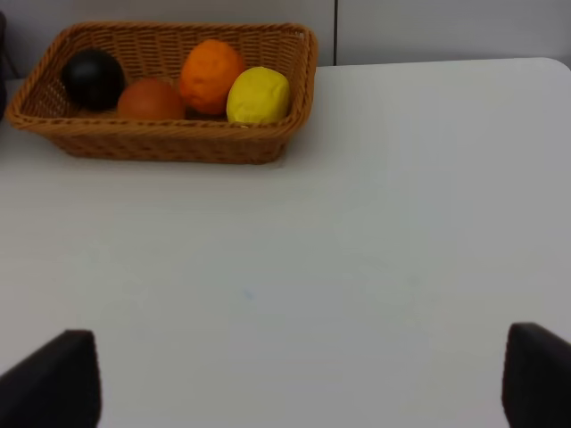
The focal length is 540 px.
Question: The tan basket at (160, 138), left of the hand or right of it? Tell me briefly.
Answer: Easy: left.

